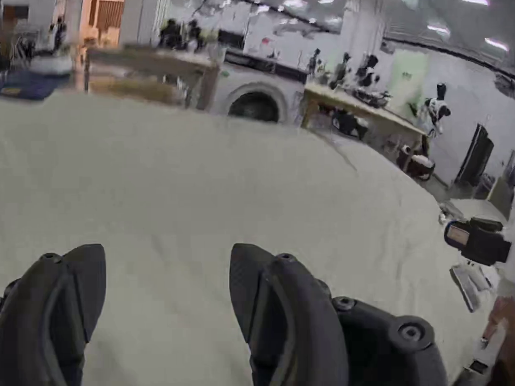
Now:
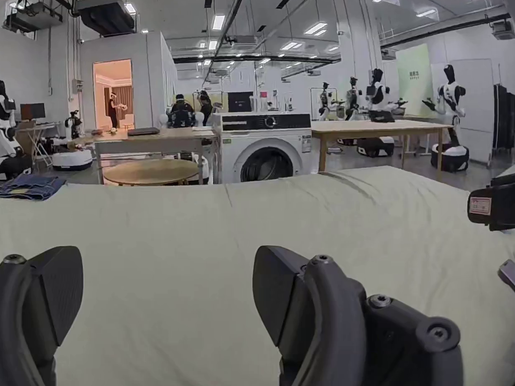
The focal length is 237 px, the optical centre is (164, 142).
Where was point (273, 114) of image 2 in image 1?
[273, 62]
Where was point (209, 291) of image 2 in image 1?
[228, 214]
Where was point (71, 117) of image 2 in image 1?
[57, 23]
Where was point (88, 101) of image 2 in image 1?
[74, 9]
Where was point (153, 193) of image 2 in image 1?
[154, 110]
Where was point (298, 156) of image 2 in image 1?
[285, 107]
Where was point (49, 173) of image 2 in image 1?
[30, 76]
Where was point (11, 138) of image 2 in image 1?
out of view
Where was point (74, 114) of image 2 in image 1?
[61, 20]
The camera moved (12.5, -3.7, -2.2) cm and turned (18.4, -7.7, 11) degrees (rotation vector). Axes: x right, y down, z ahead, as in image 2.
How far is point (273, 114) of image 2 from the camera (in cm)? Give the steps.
Match in image 1: (273, 62)
Lens distortion: too large to triangulate
Depth ~ 129.4 cm
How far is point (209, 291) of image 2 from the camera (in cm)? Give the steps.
Match in image 1: (228, 214)
Lens distortion: too large to triangulate
Depth ~ 35.4 cm
